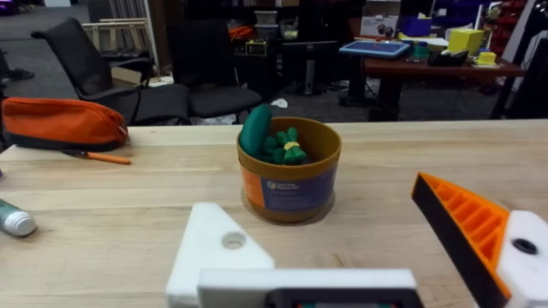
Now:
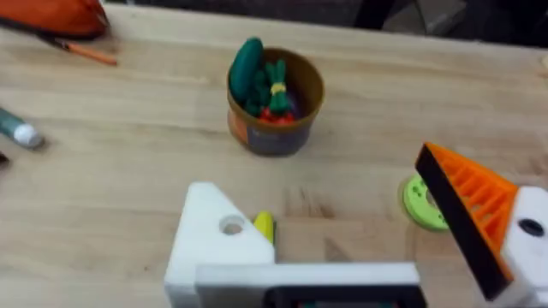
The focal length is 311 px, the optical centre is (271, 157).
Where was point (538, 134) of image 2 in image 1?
out of view
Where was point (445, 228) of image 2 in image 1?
hidden
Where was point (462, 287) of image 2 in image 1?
out of view
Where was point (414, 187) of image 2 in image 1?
hidden
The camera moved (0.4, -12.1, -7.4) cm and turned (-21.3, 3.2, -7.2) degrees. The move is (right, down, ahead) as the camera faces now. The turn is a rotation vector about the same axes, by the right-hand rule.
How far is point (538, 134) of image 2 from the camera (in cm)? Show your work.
Match in image 1: out of view, so can't triangulate
Depth by eye ≈ 64.9 cm
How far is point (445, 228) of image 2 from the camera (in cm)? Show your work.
Match in image 1: hidden, so can't triangulate
Depth by eye ≈ 46.9 cm
